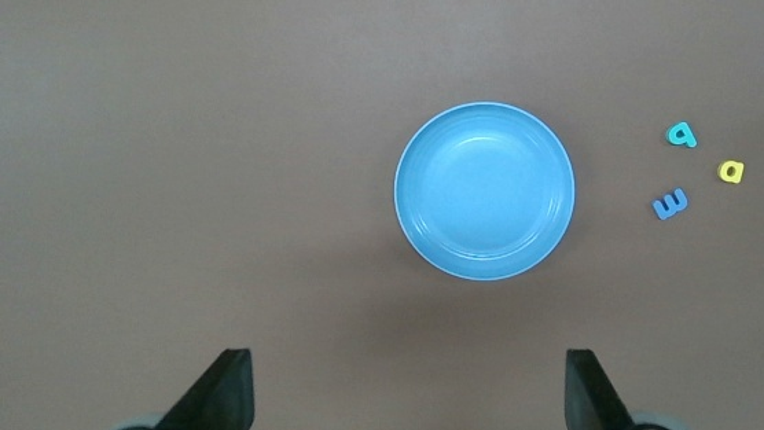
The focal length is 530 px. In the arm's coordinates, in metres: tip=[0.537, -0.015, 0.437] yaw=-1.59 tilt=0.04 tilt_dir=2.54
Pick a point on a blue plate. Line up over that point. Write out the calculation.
Blue plate: at (484, 184)
Going straight down, the gripper lands at: (442, 169)
Gap right in the picture: about 0.046 m
Gap up in the picture: about -0.018 m
Picture right, in the arm's axes = (cos(yaw), sin(yaw)) = (cos(-1.59), sin(-1.59)) = (-0.019, -1.000)
Picture up, in the arm's axes = (-sin(yaw), cos(yaw)) = (1.000, -0.019)
Move = gap right * picture right + gap up * picture up = 0.046 * (-0.019, -1.000) + (-0.018) * (1.000, -0.019) = (-0.019, -0.046) m
Target = tip + move = (0.537, -0.015) + (-0.019, -0.046) = (0.518, -0.061) m
Distance to move = sqrt((-0.019)^2 + (-0.046)^2) = 0.050 m
Lined up before the move (within 0.02 m)? 0.050 >= 0.02, so no
